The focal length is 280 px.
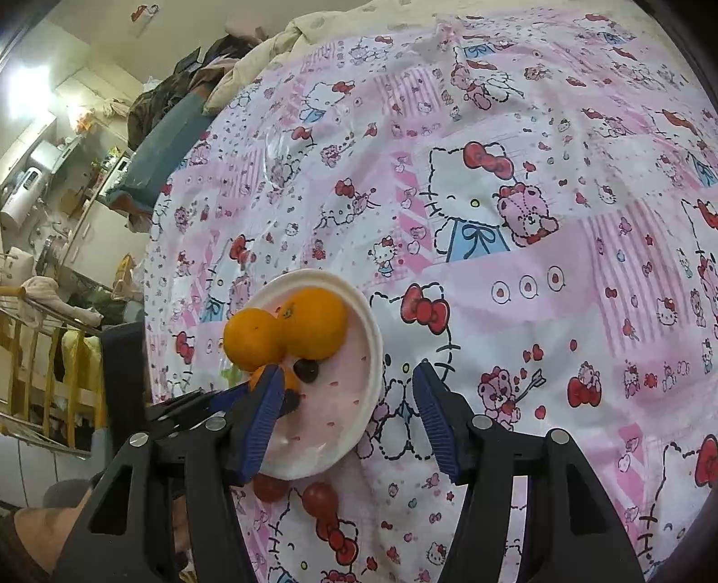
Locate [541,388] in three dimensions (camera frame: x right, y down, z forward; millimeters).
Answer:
(128, 66, 155)

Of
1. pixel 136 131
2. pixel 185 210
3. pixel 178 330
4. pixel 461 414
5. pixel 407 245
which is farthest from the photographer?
pixel 136 131

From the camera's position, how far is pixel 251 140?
46.1 centimetres

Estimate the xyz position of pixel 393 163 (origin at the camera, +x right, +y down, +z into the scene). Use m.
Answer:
(0.039, -0.145, 0.291)

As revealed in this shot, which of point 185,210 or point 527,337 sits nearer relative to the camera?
point 527,337

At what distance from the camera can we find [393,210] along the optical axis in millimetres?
265

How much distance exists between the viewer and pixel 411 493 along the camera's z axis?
6.09 inches

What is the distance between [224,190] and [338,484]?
1.537ft

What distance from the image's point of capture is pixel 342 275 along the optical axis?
10.52 inches

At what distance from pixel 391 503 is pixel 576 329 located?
0.584ft

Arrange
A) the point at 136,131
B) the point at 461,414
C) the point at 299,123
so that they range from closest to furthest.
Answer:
the point at 461,414, the point at 299,123, the point at 136,131

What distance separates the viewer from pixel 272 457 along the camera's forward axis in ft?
0.70

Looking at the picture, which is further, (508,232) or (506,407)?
(508,232)

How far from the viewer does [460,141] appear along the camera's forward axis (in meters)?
0.25

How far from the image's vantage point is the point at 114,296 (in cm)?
152.7

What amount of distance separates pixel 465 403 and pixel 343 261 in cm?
20.4

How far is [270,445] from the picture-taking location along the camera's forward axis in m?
0.23

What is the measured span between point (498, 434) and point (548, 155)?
0.24m

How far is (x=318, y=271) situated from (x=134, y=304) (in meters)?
2.02

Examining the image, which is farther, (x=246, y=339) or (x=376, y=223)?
(x=376, y=223)

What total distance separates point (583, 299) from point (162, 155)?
0.72 m

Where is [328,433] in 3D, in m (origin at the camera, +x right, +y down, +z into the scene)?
(-0.025, 0.120, 0.212)

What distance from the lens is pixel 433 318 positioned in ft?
0.66
